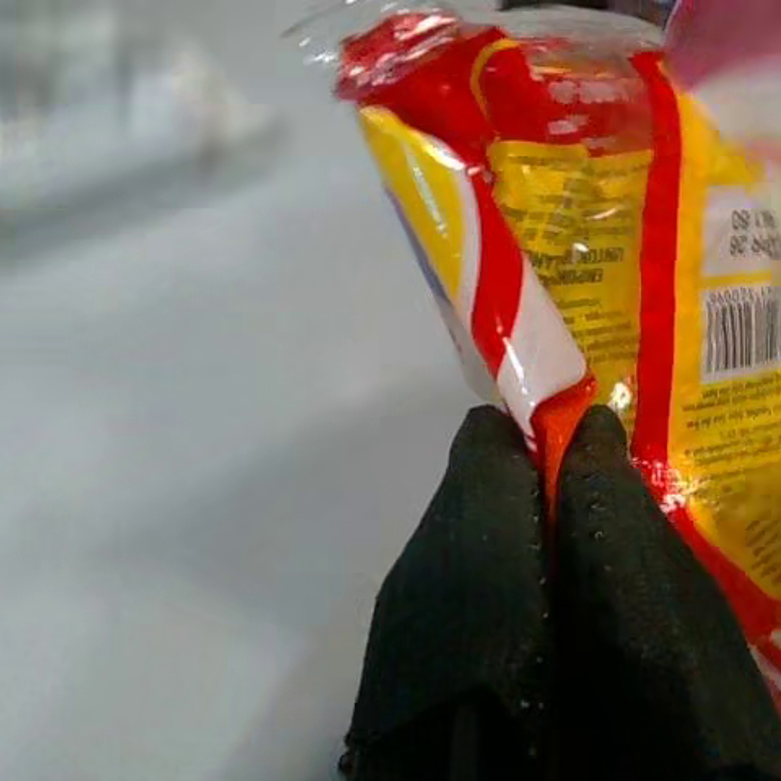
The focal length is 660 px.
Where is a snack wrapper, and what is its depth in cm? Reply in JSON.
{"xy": [710, 231], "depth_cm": 12.5}
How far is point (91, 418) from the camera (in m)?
0.17
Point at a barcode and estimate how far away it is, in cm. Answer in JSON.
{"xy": [750, 321], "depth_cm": 12.6}
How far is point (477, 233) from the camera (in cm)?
8.8
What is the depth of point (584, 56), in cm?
11.9
